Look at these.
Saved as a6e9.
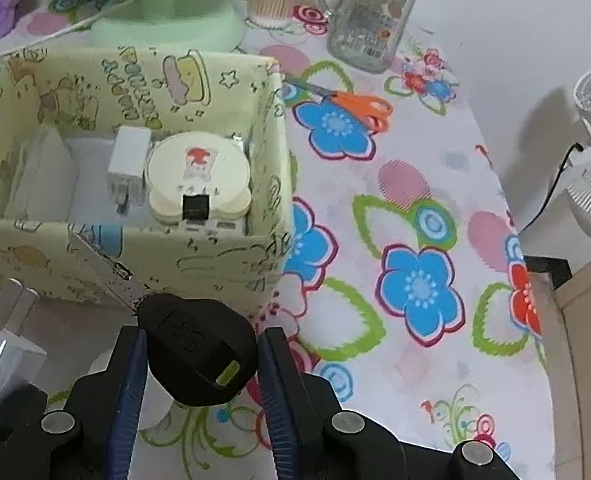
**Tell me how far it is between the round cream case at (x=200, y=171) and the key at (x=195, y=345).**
0.194m

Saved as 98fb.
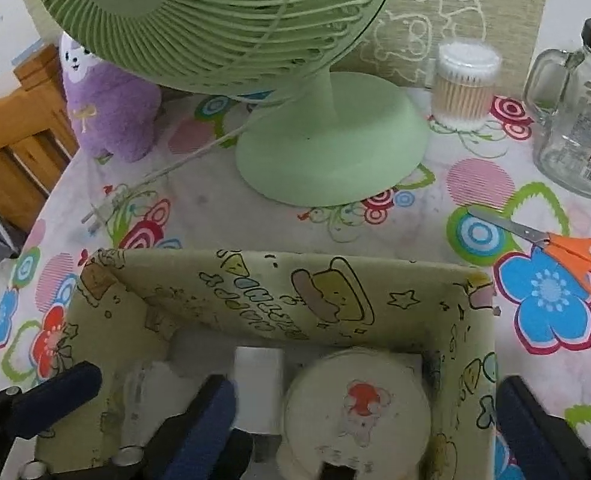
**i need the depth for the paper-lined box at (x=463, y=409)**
0.113m

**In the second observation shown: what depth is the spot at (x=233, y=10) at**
0.129m

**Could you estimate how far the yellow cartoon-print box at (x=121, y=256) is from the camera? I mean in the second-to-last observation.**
0.202m

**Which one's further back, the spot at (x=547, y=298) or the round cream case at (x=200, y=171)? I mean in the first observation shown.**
the spot at (x=547, y=298)

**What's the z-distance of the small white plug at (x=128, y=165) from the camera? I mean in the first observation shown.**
0.279m

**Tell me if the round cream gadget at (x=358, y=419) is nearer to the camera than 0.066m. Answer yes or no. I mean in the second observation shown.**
no

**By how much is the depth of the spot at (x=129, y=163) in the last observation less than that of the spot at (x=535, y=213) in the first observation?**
0.319m

